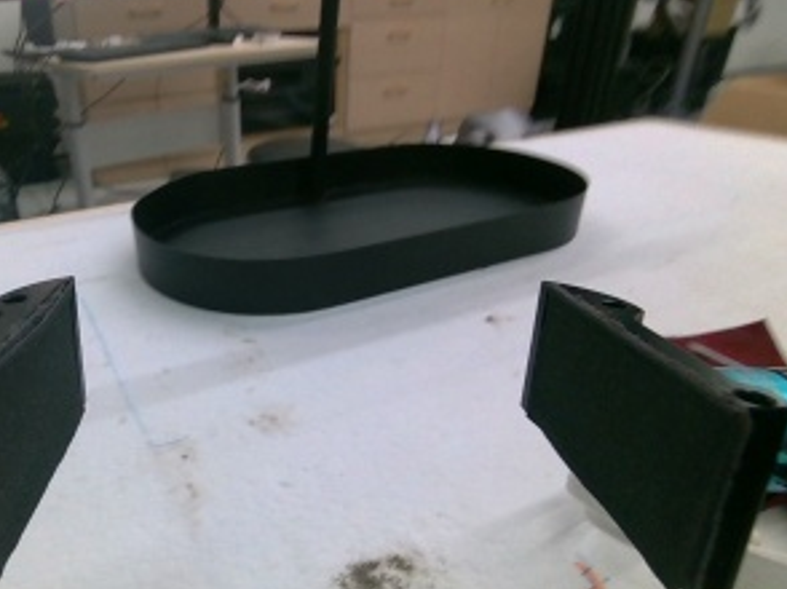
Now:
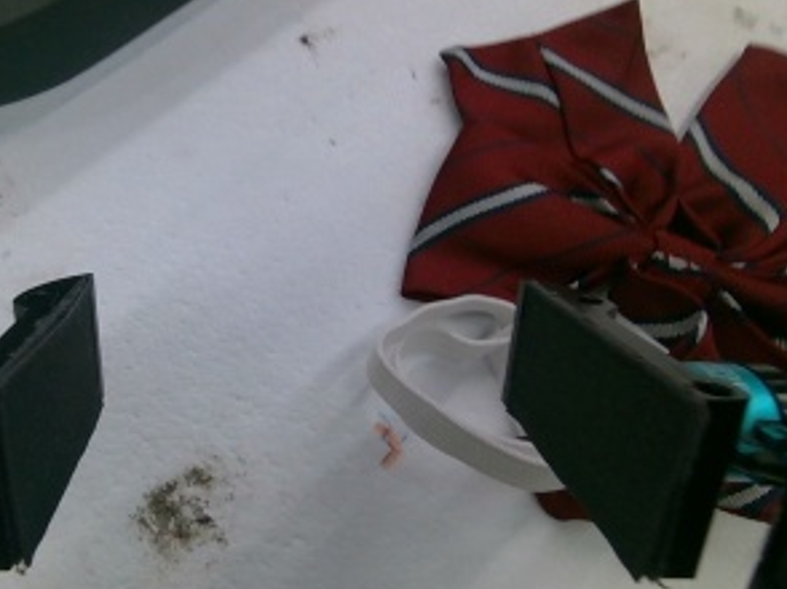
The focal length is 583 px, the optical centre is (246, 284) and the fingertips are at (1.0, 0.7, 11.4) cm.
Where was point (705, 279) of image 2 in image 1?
out of view
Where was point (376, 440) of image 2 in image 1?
[576, 575]
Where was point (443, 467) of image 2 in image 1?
out of view
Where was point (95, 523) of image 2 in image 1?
[297, 577]
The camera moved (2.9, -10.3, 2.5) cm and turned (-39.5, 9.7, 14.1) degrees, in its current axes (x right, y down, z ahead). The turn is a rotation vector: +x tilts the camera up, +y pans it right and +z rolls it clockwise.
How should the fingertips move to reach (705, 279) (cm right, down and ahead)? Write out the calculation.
In image 1: out of view, so can't triangulate
Depth by eye ≈ 14.7 cm
Right of the camera = (x - centre x) · depth / focal length = (705 - 246) · 14.7 / 583 = 11.6 cm
Down from the camera = (y - centre y) · depth / focal length = (279 - 284) · 14.7 / 583 = -0.1 cm
From the fingertips = (right, down, depth) - fingertips = (11.6, -0.1, 14.7) - (1.0, 0.7, 11.4) = (10.6, -0.8, 3.3) cm
Between the fingers? no
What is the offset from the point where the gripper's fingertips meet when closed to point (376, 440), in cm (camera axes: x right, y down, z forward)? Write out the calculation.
In image 1: (576, 575)
Lens distortion: small
Without the rotation = (576, 575) rotated by (39.5, -9.7, -14.1) degrees = (449, 80)
Shift in y = 80 - 440 = -360 px
Pixels from centre = 80 - 284 = -204 px
Depth = (focal length · move down - pixels from centre · move ahead) / shift = (583 · (-10.3) - (-204) · 2.5) / (-360) = (-6004.9 - (-510)) / (-360) = -5494.9 / (-360) = 15.3 cm
Right of the camera = (x - centre x) · depth / focal length = (376 - 246) · 15.3 / 583 = 3.4 cm
Down from the camera = (y - centre y) · depth / focal length = (440 - 284) · 15.3 / 583 = 4.1 cm
From the fingertips = (right, down, depth) - fingertips = (3.4, 4.1, 15.3) - (1.0, 0.7, 11.4) = (2.4, 3.4, 3.9) cm
Between the fingers? no
